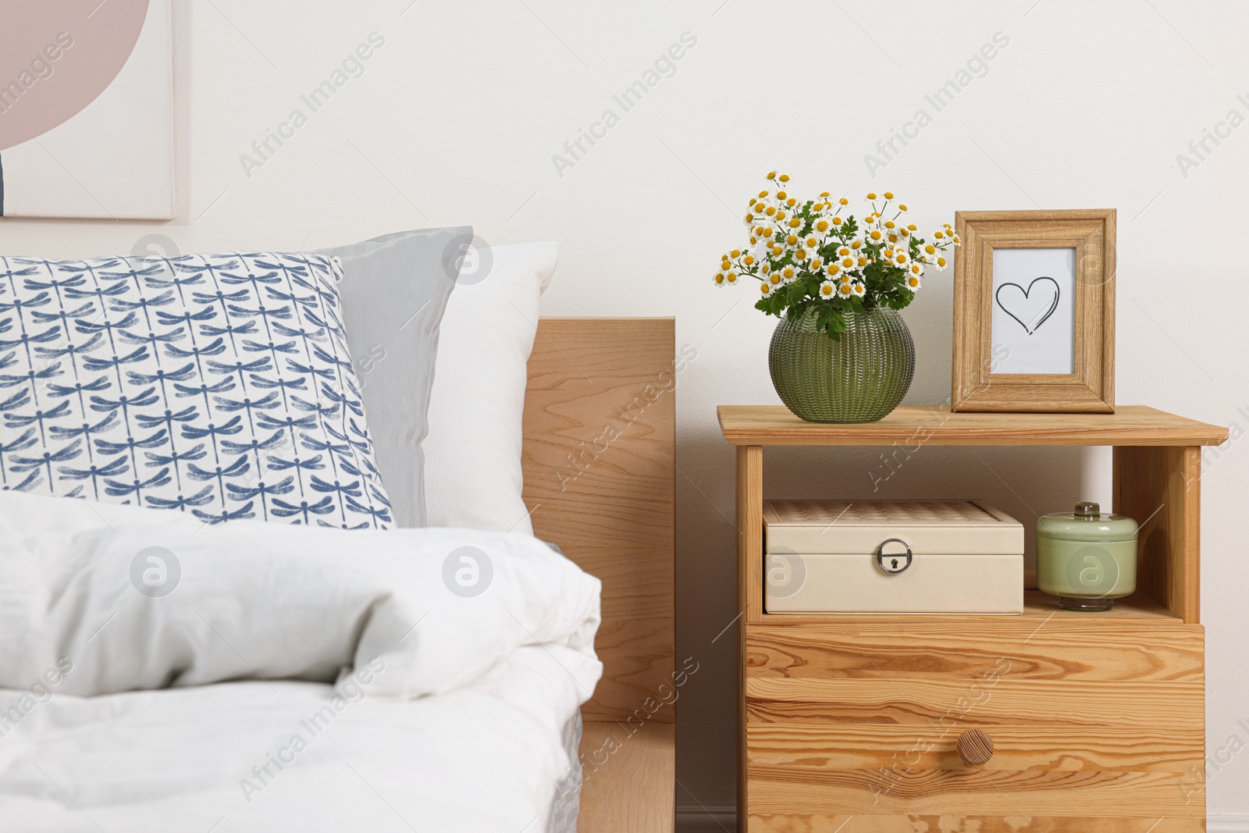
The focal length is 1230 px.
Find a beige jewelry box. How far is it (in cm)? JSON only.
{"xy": [891, 556], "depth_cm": 119.6}
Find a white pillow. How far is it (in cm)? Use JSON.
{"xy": [485, 391], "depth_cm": 123.4}
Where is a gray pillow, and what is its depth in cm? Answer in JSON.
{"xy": [397, 343], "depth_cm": 119.8}
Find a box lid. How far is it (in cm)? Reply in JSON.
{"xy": [888, 524], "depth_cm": 120.9}
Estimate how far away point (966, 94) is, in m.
1.456
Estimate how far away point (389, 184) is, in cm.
150.6
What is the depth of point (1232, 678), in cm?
146.3
